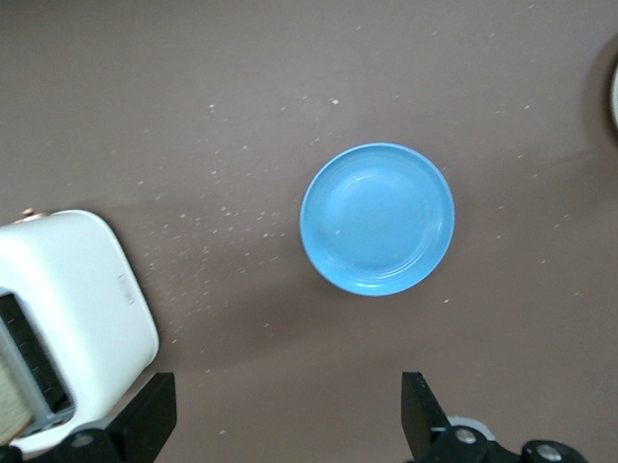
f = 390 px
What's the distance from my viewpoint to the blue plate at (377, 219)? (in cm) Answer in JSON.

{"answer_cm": 50.7}

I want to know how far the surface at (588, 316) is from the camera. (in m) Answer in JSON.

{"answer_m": 0.549}

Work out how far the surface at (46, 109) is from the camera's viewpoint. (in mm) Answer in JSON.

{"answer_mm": 476}

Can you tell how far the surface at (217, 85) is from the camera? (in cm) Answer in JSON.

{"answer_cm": 47.8}

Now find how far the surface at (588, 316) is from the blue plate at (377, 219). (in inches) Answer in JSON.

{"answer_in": 13.8}

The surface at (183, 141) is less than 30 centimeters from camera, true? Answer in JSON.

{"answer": false}

